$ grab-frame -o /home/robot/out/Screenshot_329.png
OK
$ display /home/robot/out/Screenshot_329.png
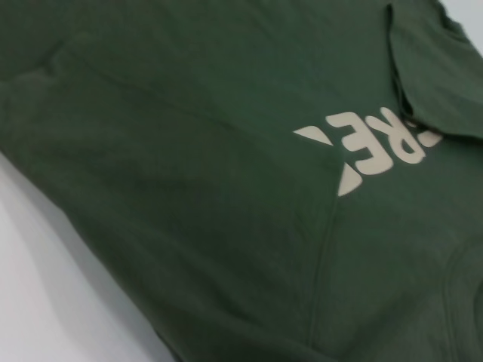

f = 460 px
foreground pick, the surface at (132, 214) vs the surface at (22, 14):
The surface at (132, 214)
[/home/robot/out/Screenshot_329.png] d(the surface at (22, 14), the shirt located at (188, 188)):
147 mm
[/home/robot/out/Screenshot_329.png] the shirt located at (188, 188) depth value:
242 mm
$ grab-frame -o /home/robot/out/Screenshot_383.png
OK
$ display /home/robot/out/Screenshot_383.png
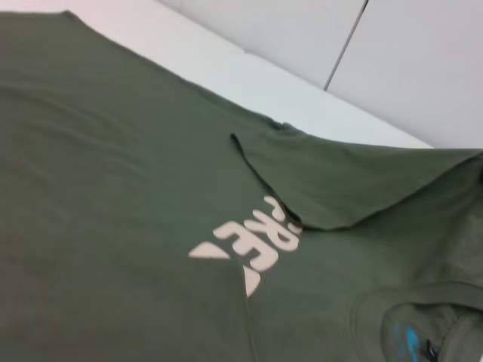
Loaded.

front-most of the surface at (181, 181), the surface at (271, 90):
The surface at (181, 181)
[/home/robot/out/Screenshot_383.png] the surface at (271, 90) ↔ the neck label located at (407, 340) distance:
539 mm
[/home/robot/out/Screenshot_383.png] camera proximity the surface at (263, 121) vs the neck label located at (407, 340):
The neck label located at (407, 340)
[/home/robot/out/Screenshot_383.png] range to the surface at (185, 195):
410 mm
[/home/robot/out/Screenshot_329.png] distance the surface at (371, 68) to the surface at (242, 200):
205 mm
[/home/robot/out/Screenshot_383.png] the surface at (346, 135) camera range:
739 mm
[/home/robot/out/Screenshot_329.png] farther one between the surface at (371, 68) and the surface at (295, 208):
The surface at (371, 68)
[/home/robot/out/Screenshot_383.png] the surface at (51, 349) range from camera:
238 mm
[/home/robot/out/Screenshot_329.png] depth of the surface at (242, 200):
250 mm
